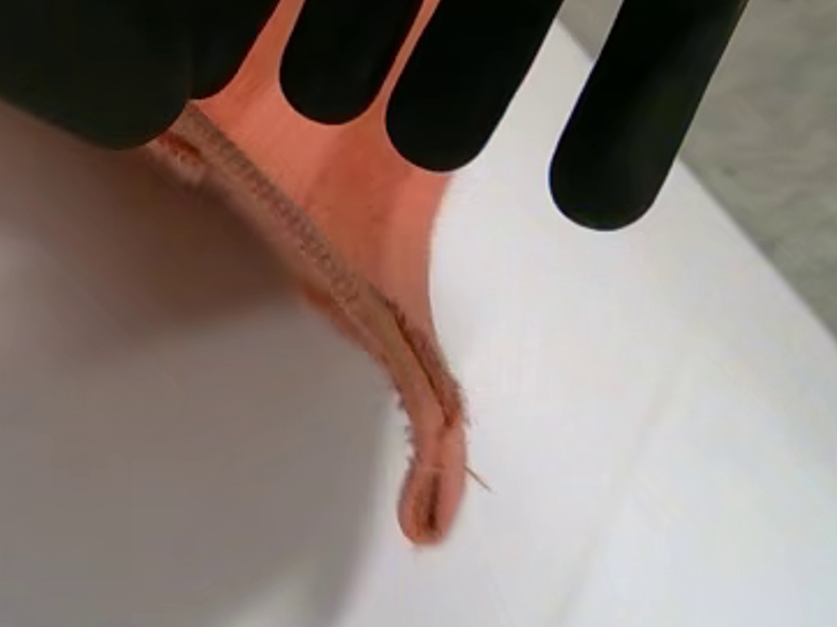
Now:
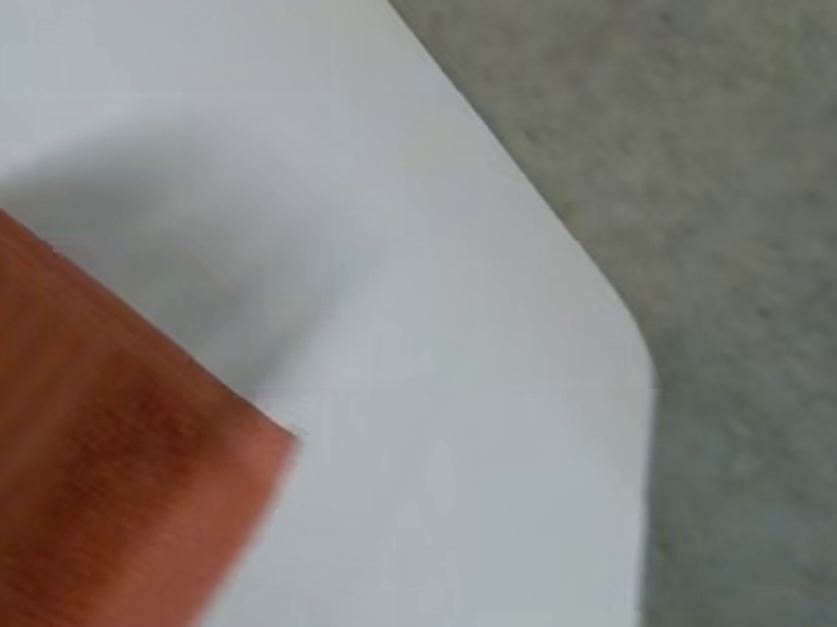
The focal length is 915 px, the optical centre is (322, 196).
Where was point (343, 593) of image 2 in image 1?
[600, 539]
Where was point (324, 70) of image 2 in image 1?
[533, 99]
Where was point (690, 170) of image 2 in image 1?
out of view
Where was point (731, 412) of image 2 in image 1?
out of view
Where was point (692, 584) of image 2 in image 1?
out of view
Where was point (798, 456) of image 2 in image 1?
out of view
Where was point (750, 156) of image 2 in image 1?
out of view
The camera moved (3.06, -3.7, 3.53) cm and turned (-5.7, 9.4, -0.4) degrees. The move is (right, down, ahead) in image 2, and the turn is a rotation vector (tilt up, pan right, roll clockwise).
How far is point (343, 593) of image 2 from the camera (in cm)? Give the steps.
Same point in image 1: (600, 539)
Lens distortion: small
Without the rotation = (600, 539) rotated by (5.7, -9.4, 0.4) degrees = (435, 430)
Parallax in y = 430 - 593 = -163 px
Pixels from centre = 430 - 196 = 234 px
Depth = (focal length * move down - pixels from centre * move ahead) / parallax = (915 * (-3.7) - 234 * 3.53) / (-163) = (-3385.5 - 826.02) / (-163) = -4211.52 / (-163) = 25.8 cm
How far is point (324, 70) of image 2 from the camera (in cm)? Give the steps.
Same point in image 1: (533, 99)
Lens distortion: small
Without the rotation = (533, 99) rotated by (5.7, -9.4, 0.4) degrees = (382, 10)
Parallax in y = 10 - 70 = -60 px
Pixels from centre = 10 - 196 = -186 px
Depth = (focal length * move down - pixels from centre * move ahead) / parallax = (915 * (-3.7) - (-186) * 3.53) / (-60) = (-3385.5 - (-656.58)) / (-60) = -2728.92 / (-60) = 45.5 cm
